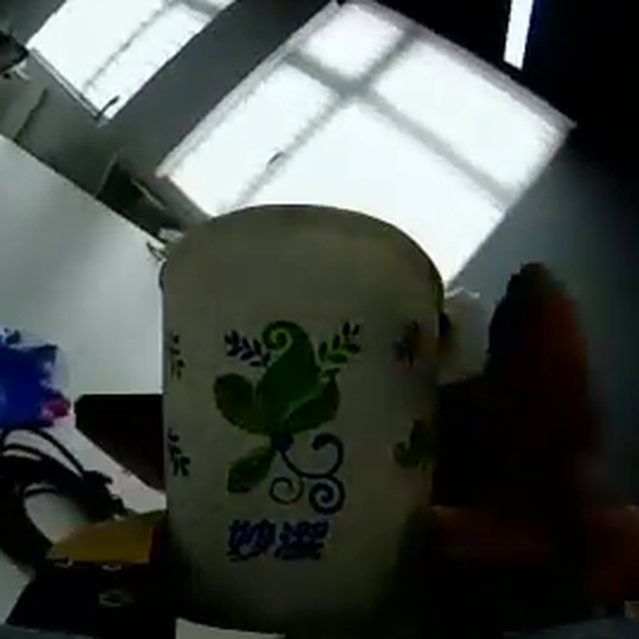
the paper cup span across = 5.7 centimeters.
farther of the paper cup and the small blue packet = The small blue packet.
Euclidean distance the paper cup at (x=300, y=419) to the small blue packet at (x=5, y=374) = 35.8 centimeters.
